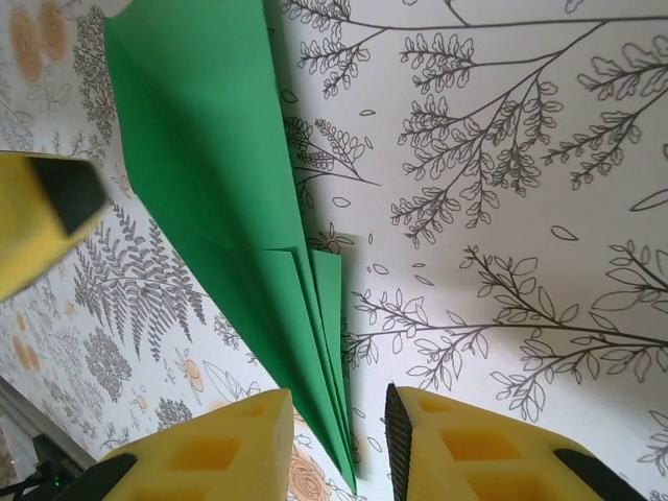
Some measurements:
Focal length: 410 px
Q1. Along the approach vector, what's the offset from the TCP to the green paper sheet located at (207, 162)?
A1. Roughly 8.4 centimetres ahead of the tips.

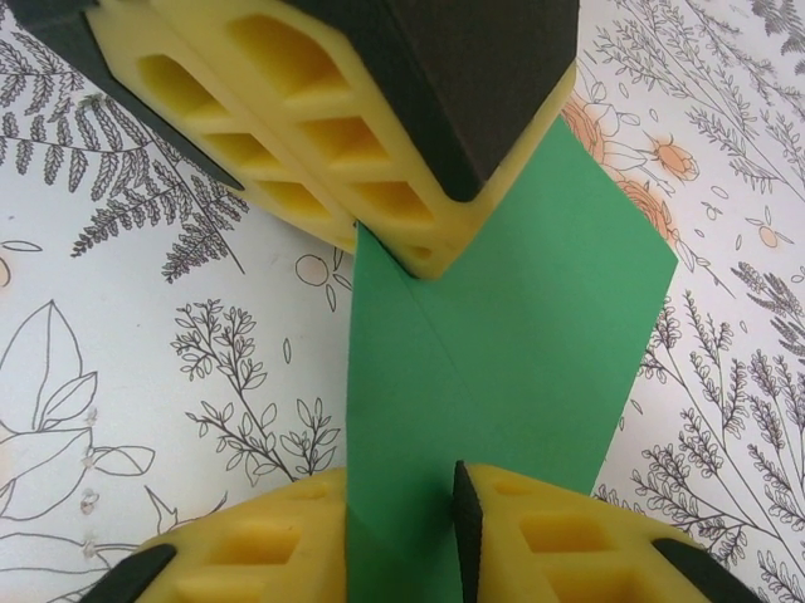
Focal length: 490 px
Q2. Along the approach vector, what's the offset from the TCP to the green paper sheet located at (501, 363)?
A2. Roughly 3.1 centimetres ahead of the tips.

